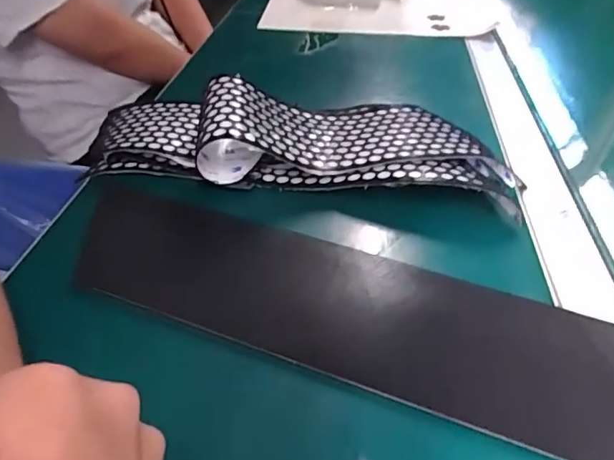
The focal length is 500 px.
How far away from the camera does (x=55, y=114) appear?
81.5 centimetres

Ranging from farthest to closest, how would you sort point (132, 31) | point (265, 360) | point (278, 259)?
point (132, 31), point (278, 259), point (265, 360)

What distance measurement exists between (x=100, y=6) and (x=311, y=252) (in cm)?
61.6

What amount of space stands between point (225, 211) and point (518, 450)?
236mm

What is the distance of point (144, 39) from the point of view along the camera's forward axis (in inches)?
29.60

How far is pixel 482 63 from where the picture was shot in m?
0.711

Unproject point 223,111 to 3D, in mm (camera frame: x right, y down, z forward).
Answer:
(-64, -91, 383)

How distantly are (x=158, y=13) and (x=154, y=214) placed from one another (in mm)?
642

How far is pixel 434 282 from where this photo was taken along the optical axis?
0.323m

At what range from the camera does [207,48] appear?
624 millimetres

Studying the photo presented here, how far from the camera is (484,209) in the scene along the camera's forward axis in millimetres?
372

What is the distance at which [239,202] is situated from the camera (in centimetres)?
38.2

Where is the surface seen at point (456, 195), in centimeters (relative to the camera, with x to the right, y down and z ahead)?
(11.0, -2.5, 37.1)

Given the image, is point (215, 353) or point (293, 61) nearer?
point (215, 353)

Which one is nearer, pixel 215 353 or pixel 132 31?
pixel 215 353

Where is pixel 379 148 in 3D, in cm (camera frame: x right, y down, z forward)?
(5.8, -6.6, 40.5)

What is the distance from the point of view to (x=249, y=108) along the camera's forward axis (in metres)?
0.399

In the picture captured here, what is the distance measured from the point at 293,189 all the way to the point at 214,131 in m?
0.078

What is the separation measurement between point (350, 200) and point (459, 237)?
0.085m

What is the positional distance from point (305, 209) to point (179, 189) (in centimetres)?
10.0

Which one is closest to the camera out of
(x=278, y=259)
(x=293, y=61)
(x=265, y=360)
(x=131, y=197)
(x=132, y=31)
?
(x=265, y=360)

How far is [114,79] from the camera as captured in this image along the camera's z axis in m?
0.782

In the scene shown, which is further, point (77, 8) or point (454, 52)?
point (77, 8)
